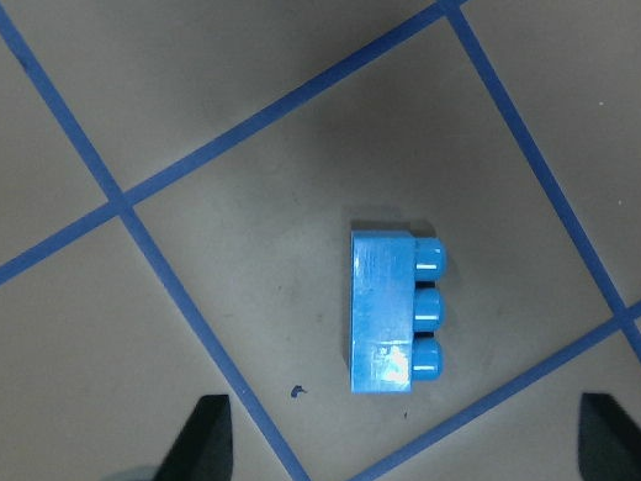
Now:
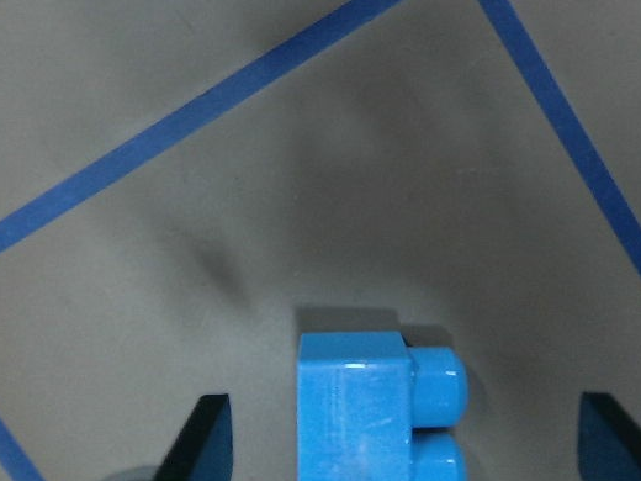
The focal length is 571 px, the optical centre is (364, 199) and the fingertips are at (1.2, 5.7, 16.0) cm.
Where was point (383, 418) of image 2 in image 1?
[399, 274]
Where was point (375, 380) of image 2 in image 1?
[395, 252]
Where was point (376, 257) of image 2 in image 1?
[394, 186]
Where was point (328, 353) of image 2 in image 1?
[369, 236]
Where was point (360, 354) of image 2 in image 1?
[387, 238]
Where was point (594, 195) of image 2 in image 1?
[523, 151]
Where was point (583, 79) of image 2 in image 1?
[519, 83]
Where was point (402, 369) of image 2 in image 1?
[410, 246]
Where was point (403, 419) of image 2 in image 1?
[410, 276]
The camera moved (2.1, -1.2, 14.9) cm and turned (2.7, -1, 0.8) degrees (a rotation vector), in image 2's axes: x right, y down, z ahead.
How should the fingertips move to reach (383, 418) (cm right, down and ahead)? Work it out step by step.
Match in image 1: (399, 274)
Lens distortion: small
Without the rotation = (399, 274) rotated by (-2.7, 1, -0.8) degrees = (411, 301)
Shift in y = 301 - 418 = -117 px
Pixels from centre = 301 - 199 = 102 px
Depth = (focal length × move down - pixels from centre × move ahead) / shift = (571 × (-1.2) - 102 × 14.9) / (-117) = (-685.2 - 1519.8) / (-117) = -2205 / (-117) = 18.8 cm
Right of the camera = (x - centre x) × depth / focal length = (383 - 364) × 18.8 / 571 = 0.6 cm
Down from the camera = (y - centre y) × depth / focal length = (418 - 199) × 18.8 / 571 = 7.2 cm
From the fingertips = (right, down, depth) - fingertips = (0.6, 7.2, 18.8) - (1.2, 5.7, 16.0) = (-0.6, 1.5, 2.8) cm
Would the fingertips close on that exact spot? no
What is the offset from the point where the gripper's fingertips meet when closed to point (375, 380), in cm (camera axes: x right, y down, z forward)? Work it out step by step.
Match in image 1: (395, 252)
Lens distortion: small
Without the rotation = (395, 252) rotated by (-2.7, 1, -0.8) degrees = (406, 279)
Shift in y = 279 - 380 = -101 px
Pixels from centre = 279 - 199 = 80 px
Depth = (focal length × move down - pixels from centre × move ahead) / shift = (571 × (-1.2) - 80 × 14.9) / (-101) = (-685.2 - 1192) / (-101) = -1877.2 / (-101) = 18.6 cm
Right of the camera = (x - centre x) × depth / focal length = (375 - 364) × 18.6 / 571 = 0.4 cm
Down from the camera = (y - centre y) × depth / focal length = (380 - 199) × 18.6 / 571 = 5.9 cm
From the fingertips = (right, down, depth) - fingertips = (0.4, 5.9, 18.6) - (1.2, 5.7, 16.0) = (-0.8, 0.2, 2.6) cm
Would the fingertips close on that exact spot? no
